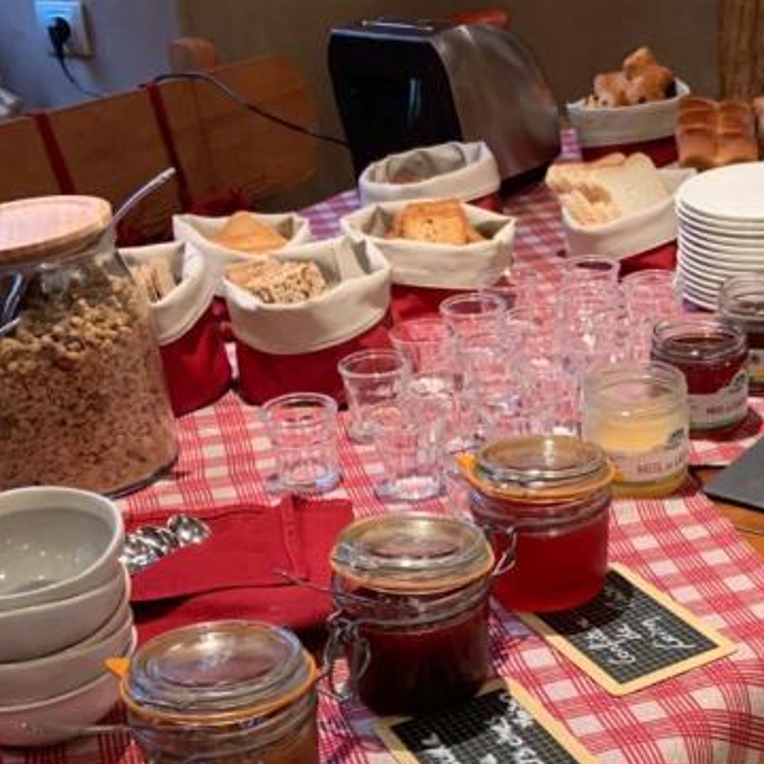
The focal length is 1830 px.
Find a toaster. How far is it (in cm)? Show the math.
Location: (442, 92)
Edge pixels: (327, 62), (559, 122)
Span in pixels = sqrt((559 - 327)^2 + (122 - 62)^2) = 240 px
Real span ≈ 30.1 cm
Depth = focal length * real span / span in pixels = 1830 * 30.1 / 240 = 229.5 cm
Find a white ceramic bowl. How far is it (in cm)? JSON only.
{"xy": [13, 624], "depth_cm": 126.4}
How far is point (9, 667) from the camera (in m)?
1.27
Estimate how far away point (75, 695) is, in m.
1.30
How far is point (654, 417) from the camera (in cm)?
159.7
